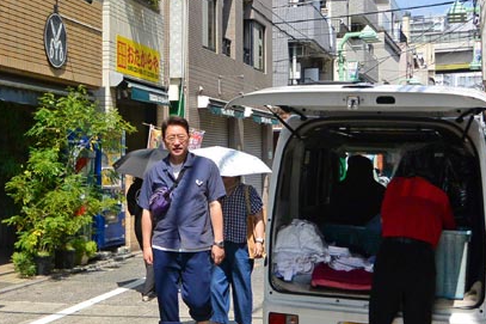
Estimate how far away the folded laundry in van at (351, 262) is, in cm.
635.5
